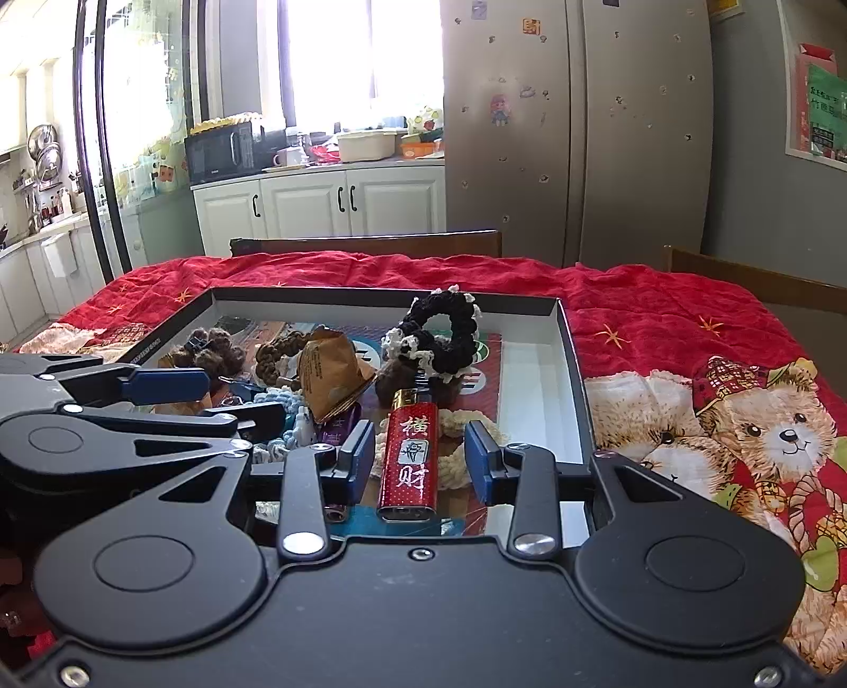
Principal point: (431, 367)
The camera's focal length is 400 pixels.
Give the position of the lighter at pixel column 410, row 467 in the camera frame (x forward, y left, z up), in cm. [16.3, 0.5, -5.7]
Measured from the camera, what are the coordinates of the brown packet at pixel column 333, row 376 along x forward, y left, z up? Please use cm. [21.4, 4.8, -2.3]
